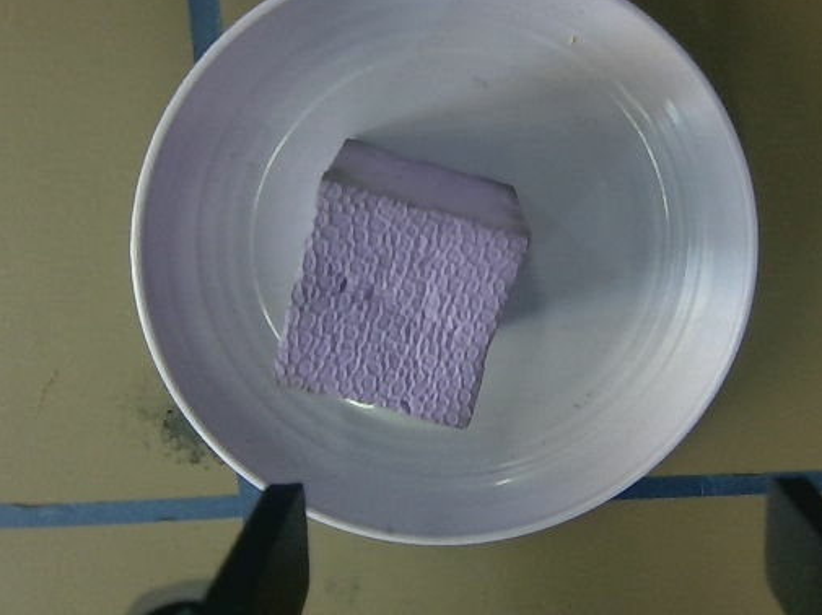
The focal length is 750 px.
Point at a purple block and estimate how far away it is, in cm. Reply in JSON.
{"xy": [404, 305], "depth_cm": 20.2}
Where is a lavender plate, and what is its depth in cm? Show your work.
Pixel: (647, 127)
Endpoints: (131, 245), (757, 245)
Size in pixels = 757 - 131 = 626 px
Actual size ≈ 19.7 cm
Distance from the camera = focal length × actual size / size in pixels = 750 × 19.7 / 626 = 23.6 cm
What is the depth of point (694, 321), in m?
0.26
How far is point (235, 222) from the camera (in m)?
0.25
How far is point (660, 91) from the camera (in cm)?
23.8
